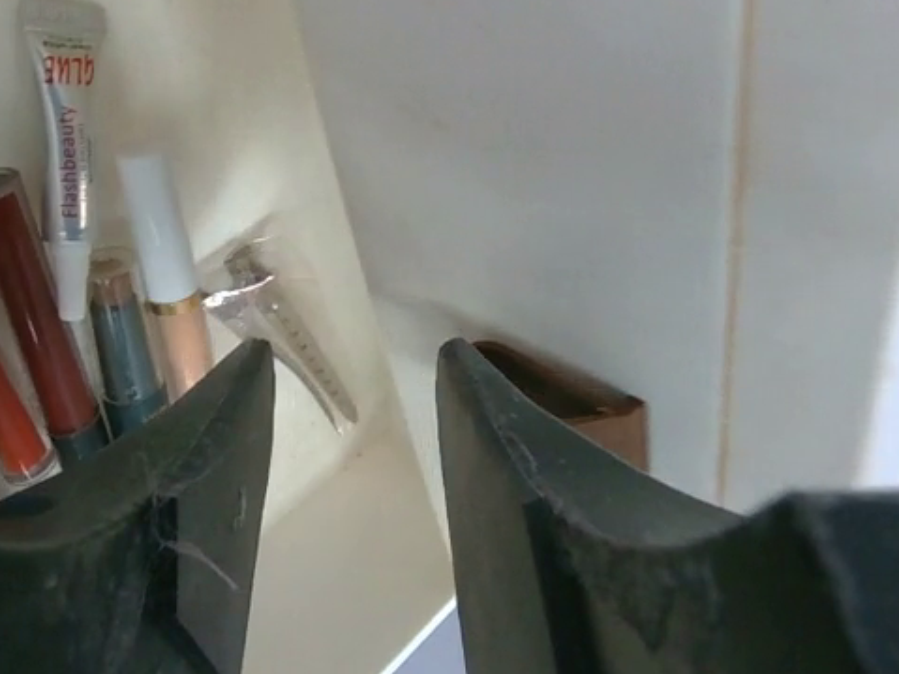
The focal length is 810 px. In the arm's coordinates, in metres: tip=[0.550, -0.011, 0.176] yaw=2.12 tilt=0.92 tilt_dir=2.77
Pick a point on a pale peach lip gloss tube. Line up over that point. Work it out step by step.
Pale peach lip gloss tube: at (175, 295)
Going straight down, the gripper lands at: (128, 245)
Gap right in the picture ≈ 0.009 m
Gap up in the picture ≈ -0.015 m
Picture right, in the arm's axes = (cos(yaw), sin(yaw)) = (cos(2.12), sin(2.12)) = (-0.522, 0.853)
Picture up, in the arm's axes = (-sin(yaw), cos(yaw)) = (-0.853, -0.522)
Move = gap right × picture right + gap up × picture up = 0.009 × (-0.522, 0.853) + (-0.015) × (-0.853, -0.522) = (0.008, 0.016) m
New position = tip + move = (0.550, -0.011) + (0.008, 0.016) = (0.558, 0.005) m
Length of the move = √(0.008² + 0.016²) = 0.018 m
Lined up before moving (within 0.02 m)? 0.018 < 0.02, so yes
